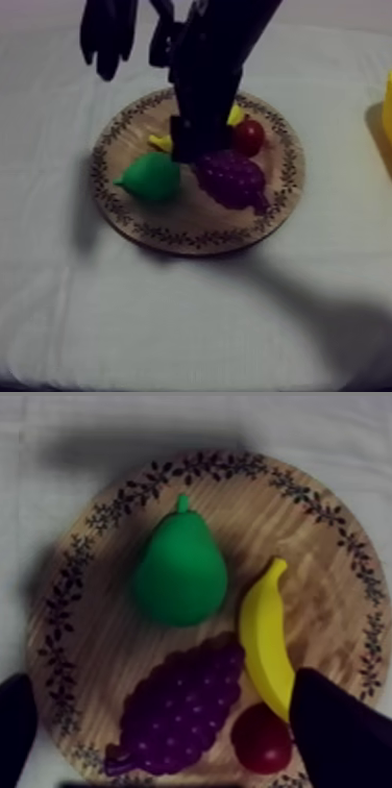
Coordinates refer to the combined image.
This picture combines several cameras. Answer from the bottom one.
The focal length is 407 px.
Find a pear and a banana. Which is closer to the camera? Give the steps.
Pear: pixel (179, 573), depth: about 24.6 cm
Banana: pixel (267, 641), depth: about 28.3 cm
Depths: 24.6 < 28.3
Answer: pear
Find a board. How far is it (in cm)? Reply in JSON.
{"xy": [320, 552], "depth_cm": 31.6}
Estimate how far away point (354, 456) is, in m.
0.322
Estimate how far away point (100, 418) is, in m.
0.280
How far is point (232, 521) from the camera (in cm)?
30.3
